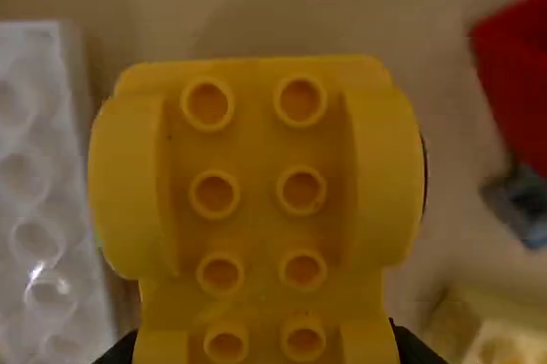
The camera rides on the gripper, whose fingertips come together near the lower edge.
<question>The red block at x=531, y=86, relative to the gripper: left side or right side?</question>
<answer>right</answer>
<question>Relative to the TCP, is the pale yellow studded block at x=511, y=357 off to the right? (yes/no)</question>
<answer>yes</answer>
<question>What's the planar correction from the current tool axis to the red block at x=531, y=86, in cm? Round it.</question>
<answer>right by 5 cm, up by 6 cm</answer>
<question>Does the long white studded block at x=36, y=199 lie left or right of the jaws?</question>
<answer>left</answer>
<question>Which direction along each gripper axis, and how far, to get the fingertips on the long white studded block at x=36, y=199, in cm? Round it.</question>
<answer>left by 6 cm, up by 3 cm, forward by 2 cm</answer>
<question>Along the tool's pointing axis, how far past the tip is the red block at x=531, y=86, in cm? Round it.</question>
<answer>approx. 1 cm</answer>
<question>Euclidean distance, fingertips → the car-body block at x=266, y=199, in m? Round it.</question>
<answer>approx. 0.04 m</answer>
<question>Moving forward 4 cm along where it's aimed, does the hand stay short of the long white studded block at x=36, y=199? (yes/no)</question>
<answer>no</answer>
